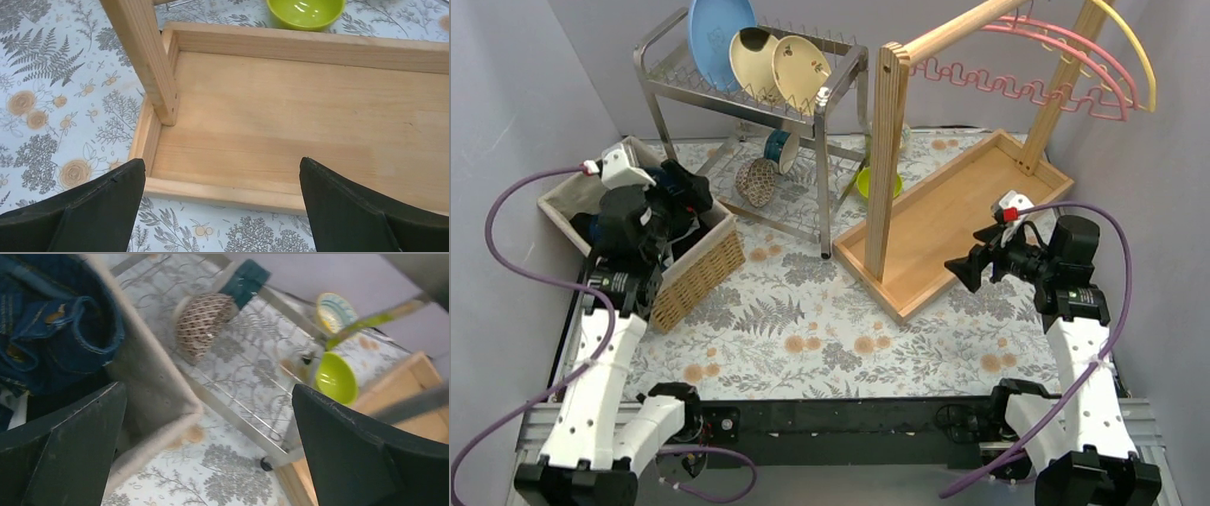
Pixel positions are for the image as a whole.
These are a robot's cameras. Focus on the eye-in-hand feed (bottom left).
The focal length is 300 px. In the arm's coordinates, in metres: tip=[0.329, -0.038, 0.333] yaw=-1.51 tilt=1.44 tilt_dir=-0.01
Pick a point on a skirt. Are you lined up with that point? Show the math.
Skirt: pixel (25, 321)
Where the gripper would land if lowered vertically: (135, 449)
Gap right in the image ≈ -0.109 m
Gap up in the image ≈ 0.093 m
Image right, in the arm's axes = (cos(yaw), sin(yaw)) = (cos(-1.51), sin(-1.51)) = (0.061, -0.998)
Image up, in the arm's axes = (-sin(yaw), cos(yaw)) = (0.998, 0.061)
Move = gap right · image right + gap up · image up = -0.109 · (0.061, -0.998) + 0.093 · (0.998, 0.061) = (0.086, 0.114) m
New position = tip + move = (0.329, -0.038) + (0.086, 0.114) = (0.415, 0.076) m
Length of the move = √(0.086² + 0.114²) = 0.143 m
Lined up (within 0.02 m)? 0.143 ≥ 0.02, so no
